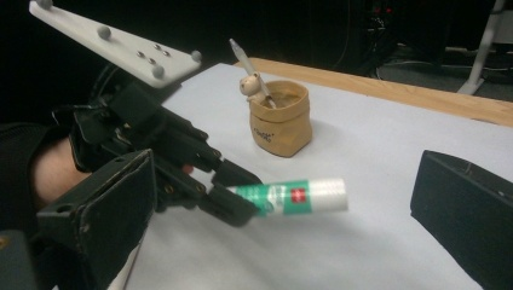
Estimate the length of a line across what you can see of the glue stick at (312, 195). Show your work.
Real span ≈ 6.8 cm
Edges: (251, 201), (346, 192)
Span in the image = √((346 − 251)² + (201 − 192)²) = 95 px
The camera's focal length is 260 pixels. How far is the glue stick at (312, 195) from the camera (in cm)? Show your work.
Distance = focal length × real span / span in the image = 260 × 6.8 / 95 = 18.6 cm
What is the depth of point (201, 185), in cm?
18.3
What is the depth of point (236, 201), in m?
0.190
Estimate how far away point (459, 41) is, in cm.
174.5
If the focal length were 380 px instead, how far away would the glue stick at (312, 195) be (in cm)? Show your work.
Distance = focal length × real span / span in the image = 380 × 6.8 / 95 = 27.2 cm
